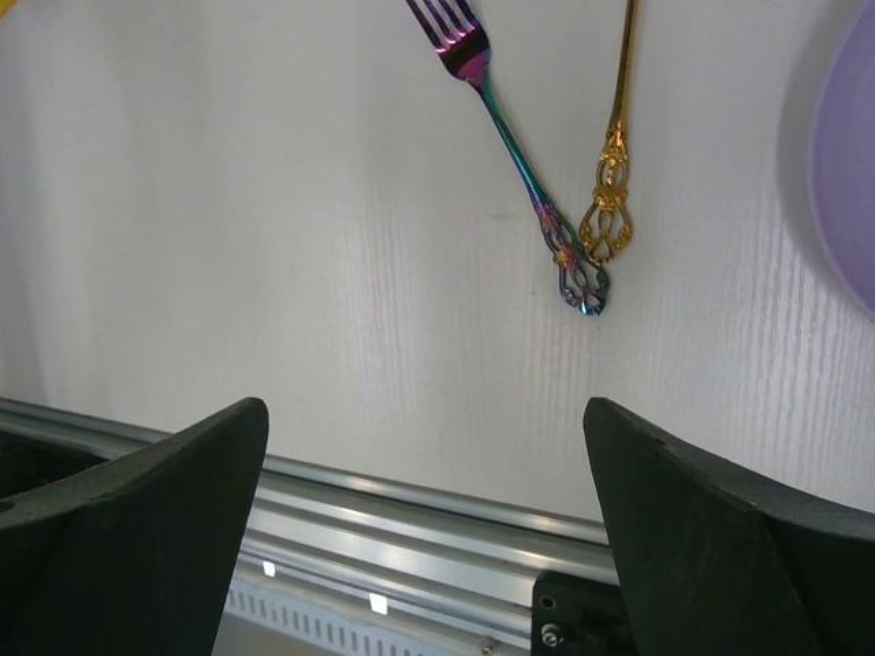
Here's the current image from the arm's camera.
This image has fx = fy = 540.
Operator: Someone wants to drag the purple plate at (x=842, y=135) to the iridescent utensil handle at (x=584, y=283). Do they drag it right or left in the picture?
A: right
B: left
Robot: B
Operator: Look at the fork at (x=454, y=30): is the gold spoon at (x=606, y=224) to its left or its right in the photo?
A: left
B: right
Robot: B
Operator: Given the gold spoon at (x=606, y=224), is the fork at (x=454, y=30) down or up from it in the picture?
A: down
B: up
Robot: B
